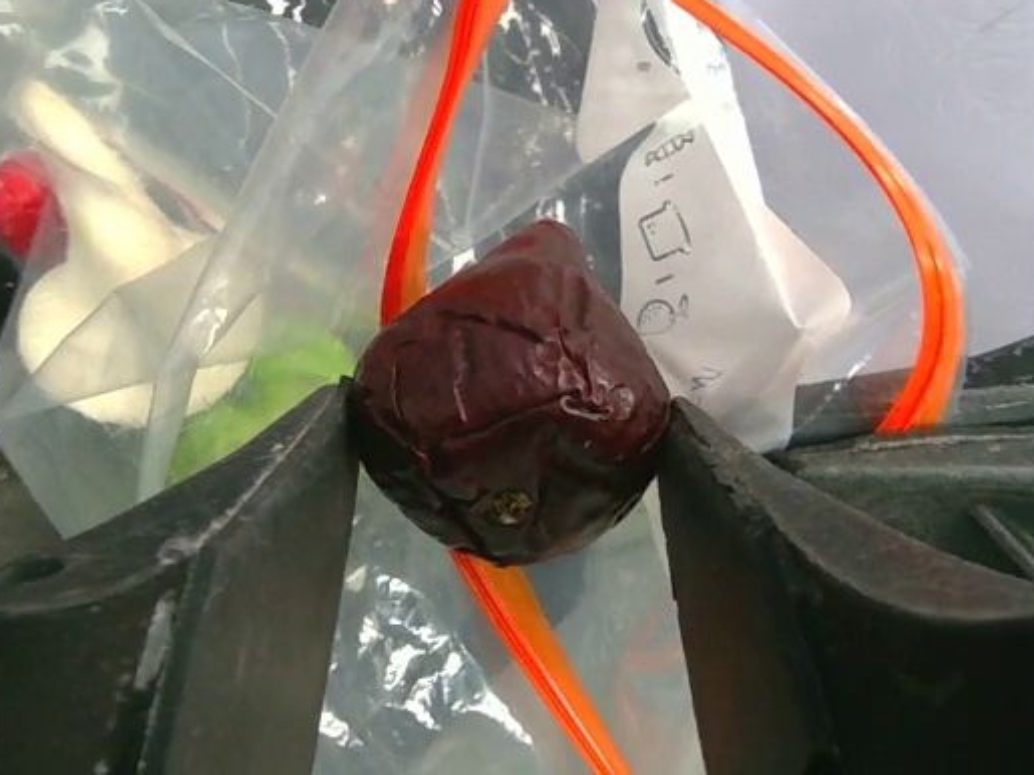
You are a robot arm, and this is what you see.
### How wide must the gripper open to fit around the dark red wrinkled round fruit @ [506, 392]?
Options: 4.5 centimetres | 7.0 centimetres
4.5 centimetres

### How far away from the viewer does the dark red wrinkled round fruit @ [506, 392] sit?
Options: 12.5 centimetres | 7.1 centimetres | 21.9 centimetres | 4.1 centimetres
12.5 centimetres

